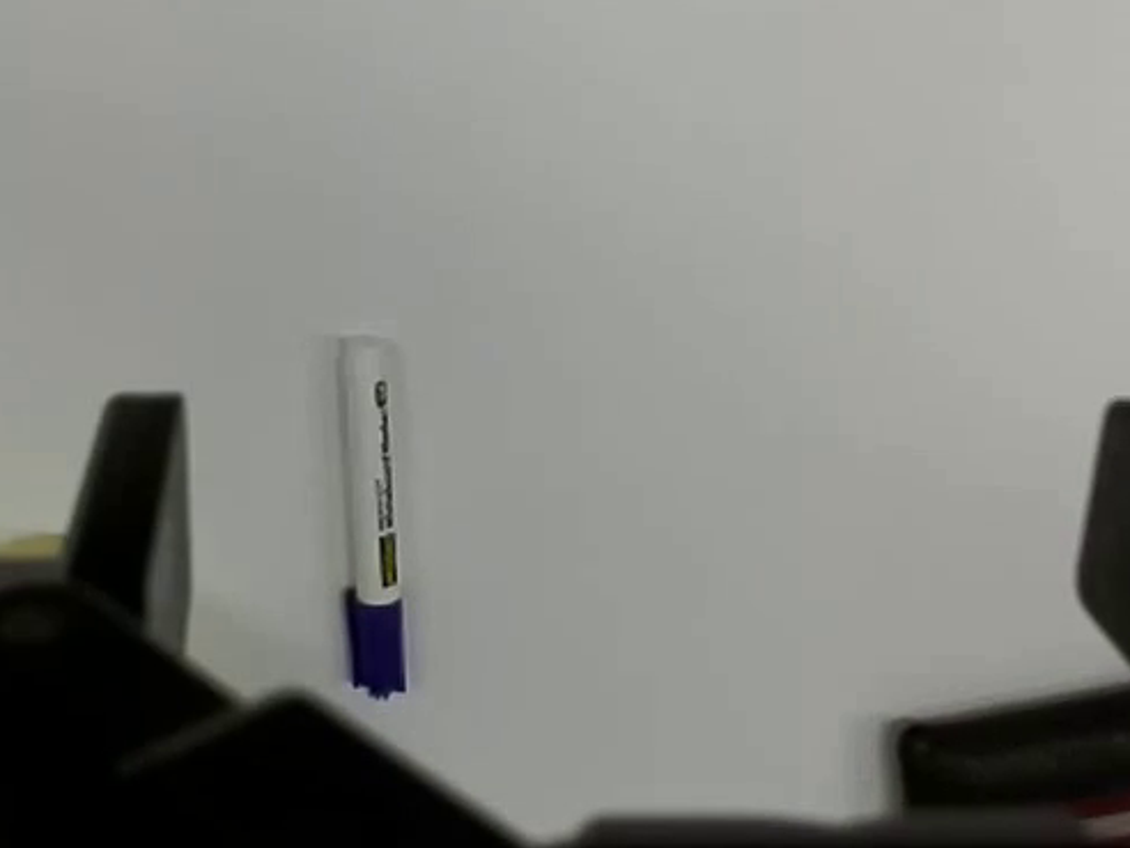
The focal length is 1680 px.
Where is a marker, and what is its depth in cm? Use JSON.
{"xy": [370, 357], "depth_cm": 57.3}
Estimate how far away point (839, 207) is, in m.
0.570
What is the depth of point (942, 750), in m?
0.612
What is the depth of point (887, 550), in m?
0.606
